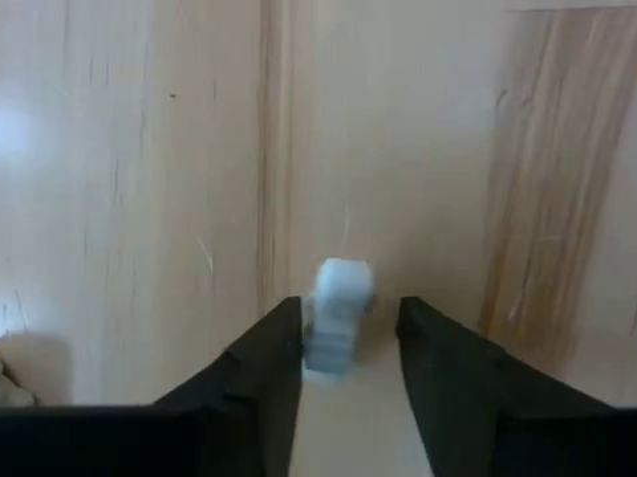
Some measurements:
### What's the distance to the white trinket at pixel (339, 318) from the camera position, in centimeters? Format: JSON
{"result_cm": 10.5}

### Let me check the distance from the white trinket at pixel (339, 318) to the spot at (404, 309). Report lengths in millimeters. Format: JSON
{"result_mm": 16}

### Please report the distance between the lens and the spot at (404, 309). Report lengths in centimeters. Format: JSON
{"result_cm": 10.1}

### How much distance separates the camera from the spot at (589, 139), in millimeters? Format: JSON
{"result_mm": 94}

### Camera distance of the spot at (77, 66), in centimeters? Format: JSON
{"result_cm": 11.6}

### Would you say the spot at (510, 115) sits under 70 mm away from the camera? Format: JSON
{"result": false}

